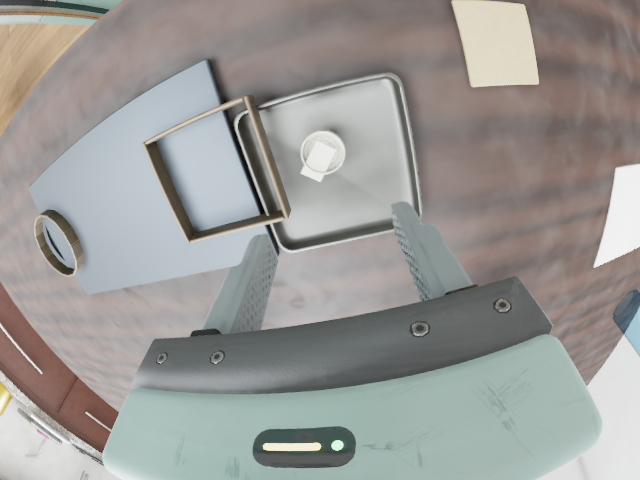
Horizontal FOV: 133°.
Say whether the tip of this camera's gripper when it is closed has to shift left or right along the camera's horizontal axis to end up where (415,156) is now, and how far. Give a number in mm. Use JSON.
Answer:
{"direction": "right", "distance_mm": 56}

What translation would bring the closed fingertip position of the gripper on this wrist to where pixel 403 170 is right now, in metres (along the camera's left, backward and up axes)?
(-0.052, -0.031, 0.045)

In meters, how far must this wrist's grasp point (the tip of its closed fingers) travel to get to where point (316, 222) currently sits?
0.057

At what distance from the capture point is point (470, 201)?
0.641 ft

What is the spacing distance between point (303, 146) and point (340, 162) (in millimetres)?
25

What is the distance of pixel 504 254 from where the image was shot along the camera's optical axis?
0.718 feet

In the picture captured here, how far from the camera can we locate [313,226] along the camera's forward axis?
209 mm

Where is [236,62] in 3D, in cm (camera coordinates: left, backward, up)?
(5.6, -15.2, 11.8)

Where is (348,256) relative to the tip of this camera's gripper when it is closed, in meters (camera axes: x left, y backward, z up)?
(-0.017, -0.073, -0.017)

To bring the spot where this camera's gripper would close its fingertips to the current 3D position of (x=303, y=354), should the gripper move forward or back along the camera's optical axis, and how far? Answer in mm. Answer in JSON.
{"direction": "back", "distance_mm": 94}

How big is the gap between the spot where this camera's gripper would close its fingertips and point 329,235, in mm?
58

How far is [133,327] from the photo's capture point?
29.9 centimetres

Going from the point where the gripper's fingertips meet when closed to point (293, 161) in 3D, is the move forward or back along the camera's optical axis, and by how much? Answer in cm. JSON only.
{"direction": "forward", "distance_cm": 3.2}

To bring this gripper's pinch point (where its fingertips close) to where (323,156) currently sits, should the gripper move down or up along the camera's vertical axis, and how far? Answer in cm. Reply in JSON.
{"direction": "up", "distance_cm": 4.9}

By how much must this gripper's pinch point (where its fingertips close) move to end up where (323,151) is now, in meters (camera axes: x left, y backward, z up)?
(0.004, -0.013, 0.051)

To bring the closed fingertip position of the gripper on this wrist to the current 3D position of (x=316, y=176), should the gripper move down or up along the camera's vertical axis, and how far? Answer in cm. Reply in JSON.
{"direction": "up", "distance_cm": 3.7}

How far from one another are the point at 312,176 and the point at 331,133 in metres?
0.031

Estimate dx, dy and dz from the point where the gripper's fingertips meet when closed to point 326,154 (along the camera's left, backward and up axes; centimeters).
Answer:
(0.2, -1.4, 5.0)

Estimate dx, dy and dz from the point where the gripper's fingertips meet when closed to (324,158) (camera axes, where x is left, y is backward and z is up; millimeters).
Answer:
(4, -15, 47)

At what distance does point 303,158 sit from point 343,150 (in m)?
0.025
